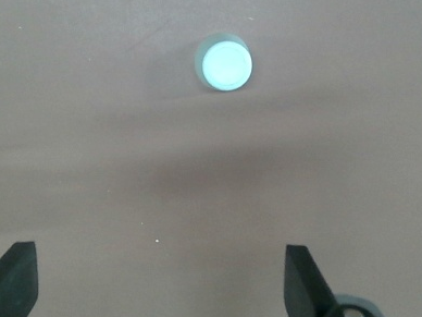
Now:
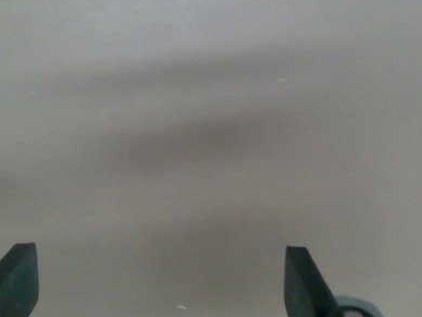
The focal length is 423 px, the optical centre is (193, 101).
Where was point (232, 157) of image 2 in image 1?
[205, 93]
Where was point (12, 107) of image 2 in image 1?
[0, 41]
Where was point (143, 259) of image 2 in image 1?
[120, 192]
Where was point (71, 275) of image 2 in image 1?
[52, 205]
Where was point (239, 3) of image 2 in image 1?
out of view
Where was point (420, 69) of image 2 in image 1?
[386, 10]
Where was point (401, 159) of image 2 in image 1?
[370, 99]
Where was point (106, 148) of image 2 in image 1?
[86, 82]
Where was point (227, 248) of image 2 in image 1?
[201, 184]
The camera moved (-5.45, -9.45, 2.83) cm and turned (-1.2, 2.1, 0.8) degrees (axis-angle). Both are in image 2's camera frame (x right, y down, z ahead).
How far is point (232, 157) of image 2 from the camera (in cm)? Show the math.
Match in image 1: (205, 93)
Lens distortion: small
Without the rotation = (205, 93) rotated by (1.2, -2.1, -0.8) degrees = (189, 84)
Parallax in y = 84 - 157 = -73 px
Pixels from centre = 84 - 101 = -17 px
Depth = (focal length * move down - pixels from centre * move ahead) / parallax = (423 * (-9.45) - (-17) * 2.83) / (-73) = (-3997.35 - (-48.11)) / (-73) = -3949.24 / (-73) = 54.1 cm
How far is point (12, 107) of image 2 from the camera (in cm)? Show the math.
Match in image 1: (0, 41)
Lens distortion: small
Without the rotation = (0, 41) rotated by (1.2, -2.1, -0.8) degrees = (-21, 34)
Parallax in y = 34 - 107 = -73 px
Pixels from centre = 34 - 101 = -67 px
Depth = (focal length * move down - pixels from centre * move ahead) / parallax = (423 * (-9.45) - (-67) * 2.83) / (-73) = (-3997.35 - (-189.61)) / (-73) = -3807.74 / (-73) = 52.2 cm
